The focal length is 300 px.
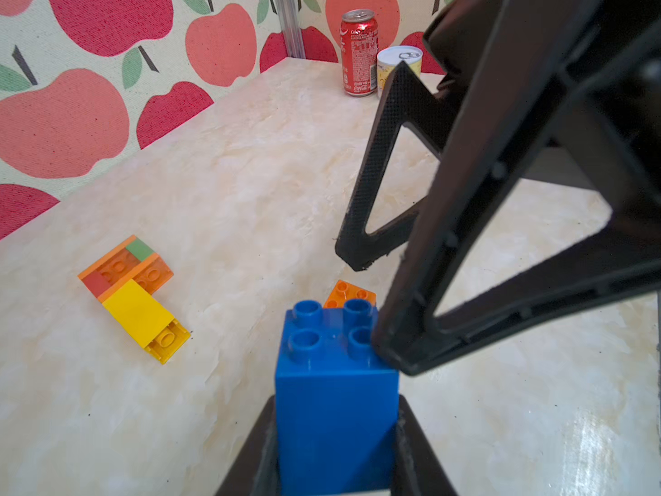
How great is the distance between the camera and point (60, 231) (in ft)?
1.38

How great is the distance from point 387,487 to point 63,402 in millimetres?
315

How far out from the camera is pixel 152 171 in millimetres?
487

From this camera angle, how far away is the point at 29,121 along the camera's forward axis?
0.44m

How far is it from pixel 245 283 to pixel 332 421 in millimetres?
261

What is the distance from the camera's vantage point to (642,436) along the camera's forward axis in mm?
202

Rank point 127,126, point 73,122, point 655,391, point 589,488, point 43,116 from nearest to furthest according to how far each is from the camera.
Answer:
point 589,488 → point 655,391 → point 43,116 → point 73,122 → point 127,126

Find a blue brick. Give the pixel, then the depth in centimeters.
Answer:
[333, 393], 7.7 centimeters

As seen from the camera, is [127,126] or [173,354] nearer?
[173,354]

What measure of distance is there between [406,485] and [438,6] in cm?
71.6

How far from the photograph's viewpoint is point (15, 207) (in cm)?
45.2

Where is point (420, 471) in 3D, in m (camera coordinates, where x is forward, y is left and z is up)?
(0.067, -0.019, -0.045)

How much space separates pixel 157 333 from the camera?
263 millimetres

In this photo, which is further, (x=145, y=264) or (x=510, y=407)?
(x=145, y=264)

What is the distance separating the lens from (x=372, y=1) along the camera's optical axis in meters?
0.62

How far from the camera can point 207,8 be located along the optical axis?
1.956ft

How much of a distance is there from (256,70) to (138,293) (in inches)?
24.81

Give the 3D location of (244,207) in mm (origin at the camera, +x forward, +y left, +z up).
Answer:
(402, 114, 51)
